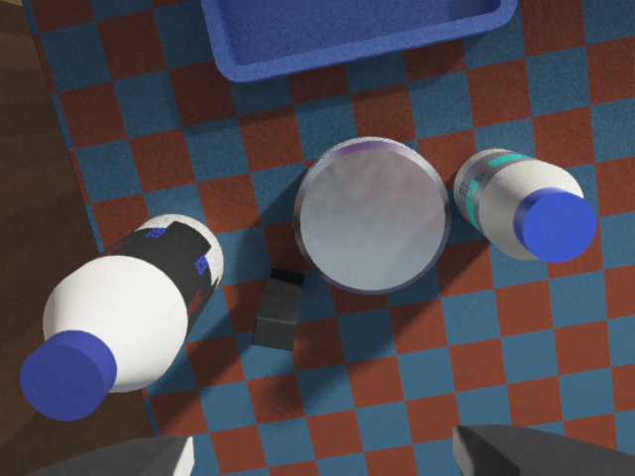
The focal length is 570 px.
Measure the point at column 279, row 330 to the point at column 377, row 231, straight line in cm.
roughly 7.6 centimeters

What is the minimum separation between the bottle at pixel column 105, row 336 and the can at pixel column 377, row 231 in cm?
roughly 4.9 centimeters

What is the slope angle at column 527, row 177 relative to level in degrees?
roughly 63 degrees

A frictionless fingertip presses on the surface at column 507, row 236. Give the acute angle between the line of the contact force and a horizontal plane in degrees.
roughly 27 degrees

